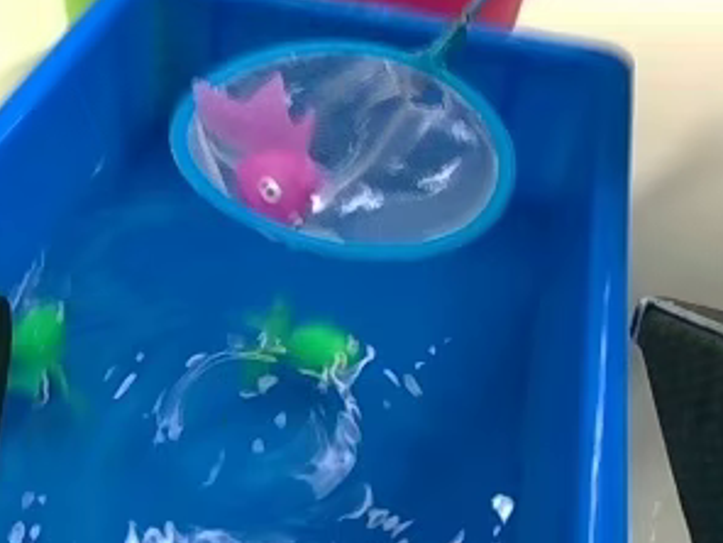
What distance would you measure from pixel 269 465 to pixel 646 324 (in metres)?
0.184

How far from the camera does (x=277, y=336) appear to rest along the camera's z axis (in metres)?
0.301

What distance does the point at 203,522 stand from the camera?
25.5cm

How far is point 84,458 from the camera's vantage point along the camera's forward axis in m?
0.264

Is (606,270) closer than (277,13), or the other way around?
(606,270)

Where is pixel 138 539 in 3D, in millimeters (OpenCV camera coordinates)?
(-59, 70, 248)

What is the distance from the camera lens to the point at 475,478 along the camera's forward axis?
275 millimetres

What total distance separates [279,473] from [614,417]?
96 mm

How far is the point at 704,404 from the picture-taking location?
8.9cm

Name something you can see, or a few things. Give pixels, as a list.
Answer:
- net (348, 147)

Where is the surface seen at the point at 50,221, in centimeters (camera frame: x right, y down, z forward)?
(-10.5, -1.7, 31.5)

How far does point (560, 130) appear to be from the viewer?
347mm

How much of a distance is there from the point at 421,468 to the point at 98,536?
91 millimetres

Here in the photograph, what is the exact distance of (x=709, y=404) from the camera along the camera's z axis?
88mm

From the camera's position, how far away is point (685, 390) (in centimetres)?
9.3

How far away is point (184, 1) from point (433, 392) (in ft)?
0.591
